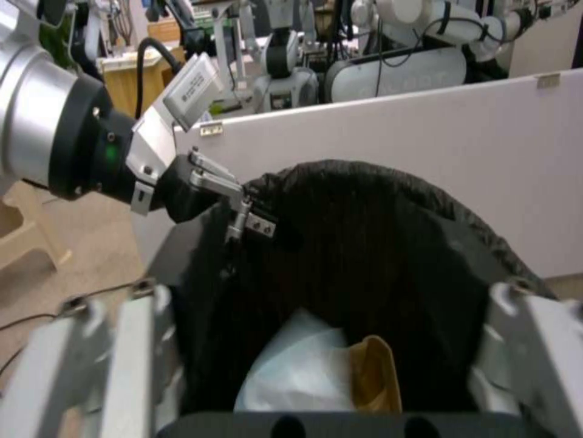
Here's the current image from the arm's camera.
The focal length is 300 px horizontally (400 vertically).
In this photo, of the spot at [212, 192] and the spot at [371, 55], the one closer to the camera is the spot at [212, 192].
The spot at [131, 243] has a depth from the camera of 112.2 cm.
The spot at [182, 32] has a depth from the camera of 277.2 cm.
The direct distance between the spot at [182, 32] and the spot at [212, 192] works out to 300.7 cm.
